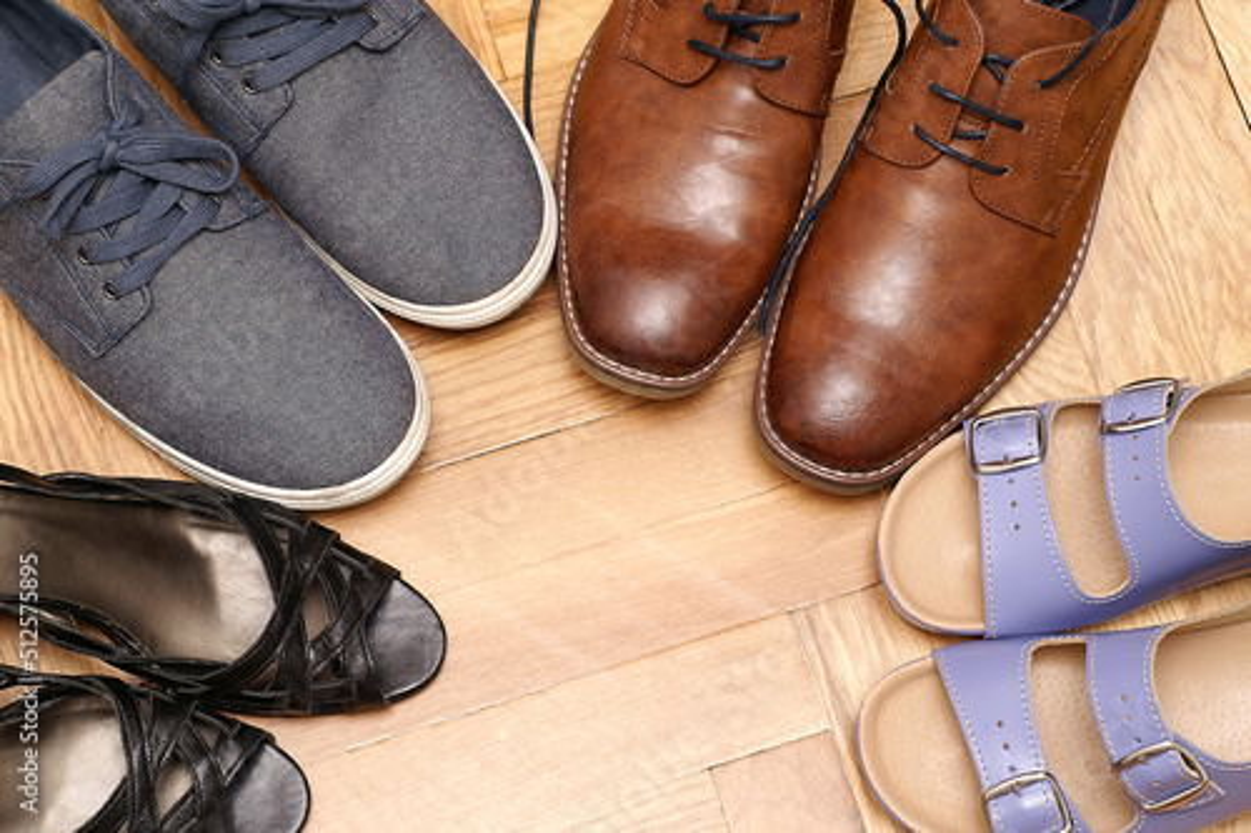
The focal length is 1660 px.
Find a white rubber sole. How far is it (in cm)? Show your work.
Position in the image: (303, 496)
Edges: (108, 413), (419, 454)
Size in the image = √((419 - 108)² + (454 - 413)²) = 314 px
Physical size ≈ 13.4 cm
Distance from the camera = focal length · physical size / size in the image = 1660 · 13.4 / 314 = 70.8 cm
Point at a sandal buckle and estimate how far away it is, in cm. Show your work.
Position in the image: (1184, 761)
Edges: (1122, 759), (1207, 786)
Size in the image = √((1207 - 1122)² + (786 - 759)²) = 89 px
Physical size ≈ 3.6 cm
Distance from the camera = focal length · physical size / size in the image = 1660 · 3.6 / 89 = 67.1 cm
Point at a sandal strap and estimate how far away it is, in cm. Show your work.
Position in the image: (1019, 524)
Edges: (1004, 411), (1029, 631)
Size in the image = √((1029 - 1004)² + (631 - 411)²) = 221 px
Physical size ≈ 9.4 cm
Distance from the camera = focal length · physical size / size in the image = 1660 · 9.4 / 221 = 70.6 cm
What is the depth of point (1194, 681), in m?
0.71
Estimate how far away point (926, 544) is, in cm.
72.4
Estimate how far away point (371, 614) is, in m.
0.71
